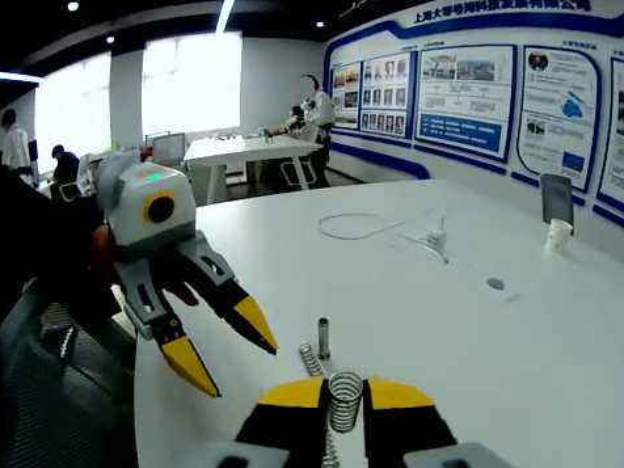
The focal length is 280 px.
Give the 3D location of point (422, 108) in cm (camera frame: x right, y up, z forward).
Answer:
(115.2, 138.5, 259.3)

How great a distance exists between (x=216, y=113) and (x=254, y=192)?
1.807 m

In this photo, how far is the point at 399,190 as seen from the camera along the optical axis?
986 millimetres

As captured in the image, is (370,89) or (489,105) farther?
(370,89)

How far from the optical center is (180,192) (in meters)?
0.196

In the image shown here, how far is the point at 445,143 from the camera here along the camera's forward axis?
243.4cm

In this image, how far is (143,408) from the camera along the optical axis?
0.736 feet

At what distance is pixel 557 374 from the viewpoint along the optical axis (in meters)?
0.221

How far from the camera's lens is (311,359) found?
29.7 centimetres

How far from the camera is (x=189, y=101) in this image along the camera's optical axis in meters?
3.850

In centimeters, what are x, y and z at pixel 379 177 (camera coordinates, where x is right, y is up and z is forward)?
(91.2, 78.2, 365.5)

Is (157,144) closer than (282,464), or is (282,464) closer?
(282,464)

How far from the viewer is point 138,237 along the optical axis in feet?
0.605

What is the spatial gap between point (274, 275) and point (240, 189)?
3.496 meters

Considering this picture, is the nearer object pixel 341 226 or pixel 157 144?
pixel 341 226

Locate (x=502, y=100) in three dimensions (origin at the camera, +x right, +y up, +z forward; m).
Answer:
(1.522, 1.149, 1.682)

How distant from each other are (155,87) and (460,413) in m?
5.014

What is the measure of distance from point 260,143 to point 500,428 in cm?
279.8

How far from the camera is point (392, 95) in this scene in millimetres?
2999

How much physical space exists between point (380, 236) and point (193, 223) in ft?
1.534

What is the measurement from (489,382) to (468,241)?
0.417 m

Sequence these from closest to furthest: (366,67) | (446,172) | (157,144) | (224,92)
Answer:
(446,172)
(157,144)
(366,67)
(224,92)

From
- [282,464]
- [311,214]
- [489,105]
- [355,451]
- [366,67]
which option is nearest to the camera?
[282,464]
